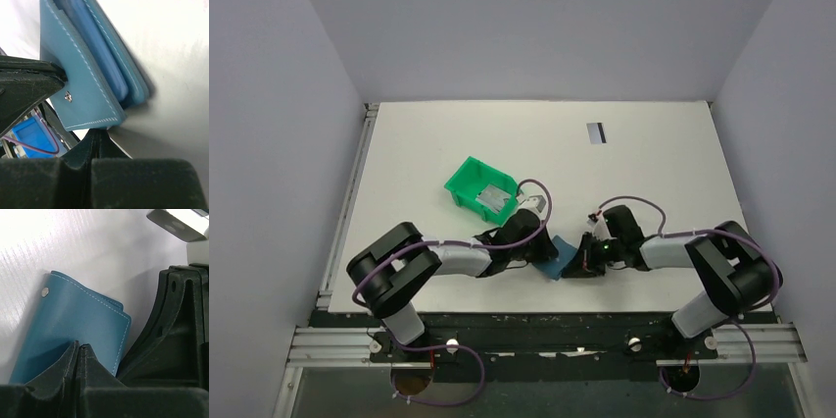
(1) With a tolerance of 1 inch, is the gripper pointed at the wallet at column 72, row 330? Yes or no?
Solution: Yes.
